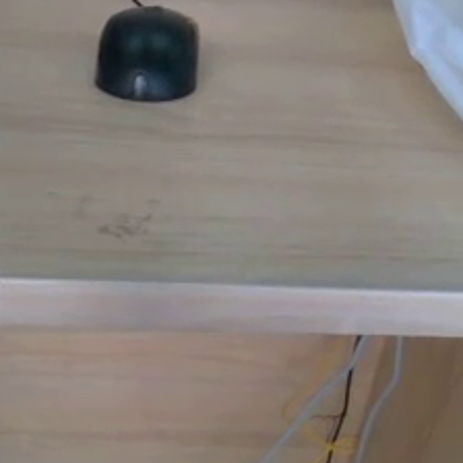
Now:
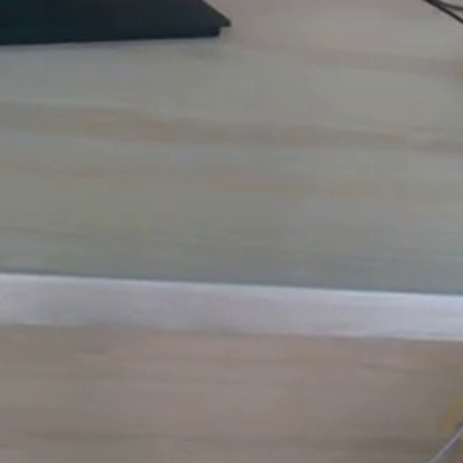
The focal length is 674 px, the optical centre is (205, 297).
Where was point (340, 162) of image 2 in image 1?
out of view
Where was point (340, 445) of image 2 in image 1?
[193, 438]
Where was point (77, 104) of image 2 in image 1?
out of view
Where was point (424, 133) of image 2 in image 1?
out of view
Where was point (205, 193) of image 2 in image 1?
out of view
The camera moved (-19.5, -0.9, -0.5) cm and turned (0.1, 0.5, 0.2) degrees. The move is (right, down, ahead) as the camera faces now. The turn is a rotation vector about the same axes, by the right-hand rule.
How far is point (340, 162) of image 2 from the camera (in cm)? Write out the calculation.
Match in image 1: out of view, so can't triangulate
Depth ≈ 26.0 cm
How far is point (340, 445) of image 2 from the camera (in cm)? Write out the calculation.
Match in image 1: (193, 438)
Lens distortion: small
Without the rotation = (193, 438) rotated by (-0.1, -0.5, -0.2) degrees = (188, 439)
Disparity in x = 188 - 340 = -152 px
Pixels from centre = 188 - 205 = -17 px
Depth = (focal length * move right - pixels from centre * move ahead) / disparity = (674 * (-19.5) - (-17) * (-0.5)) / (-152) = (-13143 - 8.5) / (-152) = -13151.5 / (-152) = 86.5 cm
